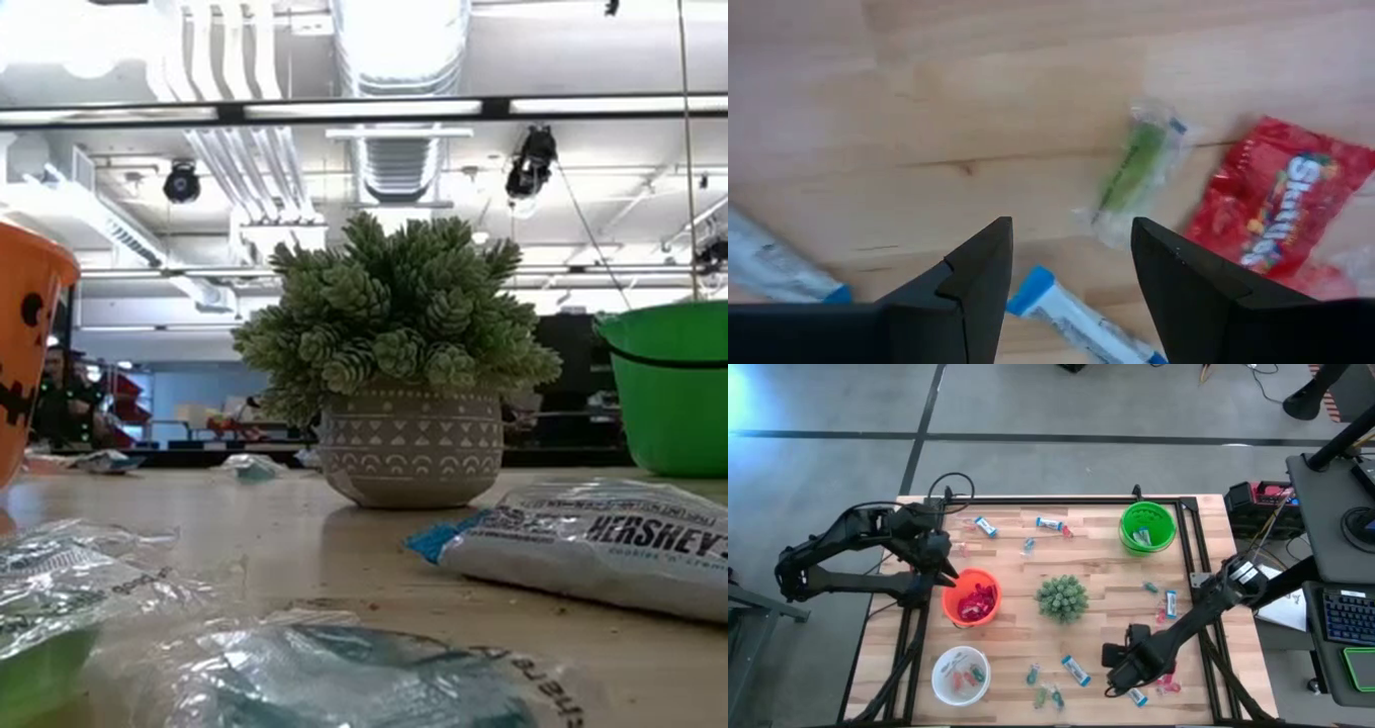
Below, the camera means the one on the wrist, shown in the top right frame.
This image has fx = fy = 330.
The lateral correction needed for the red packet at column 1278, row 202 is to the right.
The sideways and vertical offset from the gripper's axis to the blue-and-white bar at column 1067, row 316 is 0.2 cm left and 6.2 cm down.
Along the camera's viewing axis, the blue-and-white bar at column 1067, row 316 is 16.0 cm out.
The distance between the lens and the red packet at column 1278, row 202 is 14.8 cm.
